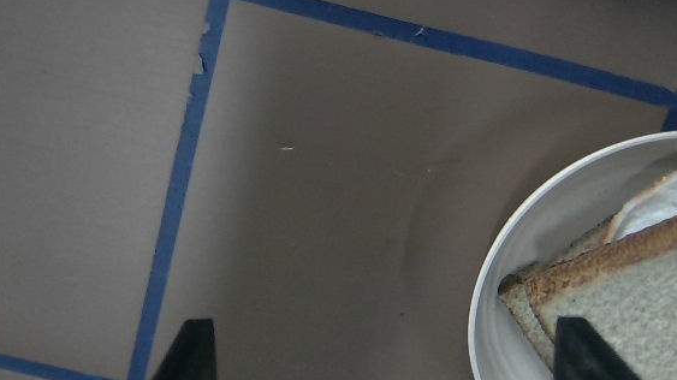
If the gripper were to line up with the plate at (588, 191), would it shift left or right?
I'd say right.
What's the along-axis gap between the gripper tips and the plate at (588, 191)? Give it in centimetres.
12.9 cm forward.
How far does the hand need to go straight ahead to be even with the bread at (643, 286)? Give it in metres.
The bread at (643, 286): 0.098 m.
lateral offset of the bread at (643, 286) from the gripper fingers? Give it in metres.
Maybe 0.130 m to the right.
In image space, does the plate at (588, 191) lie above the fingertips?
Yes.
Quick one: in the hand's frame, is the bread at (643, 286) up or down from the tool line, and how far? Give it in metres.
Shift 0.025 m down.
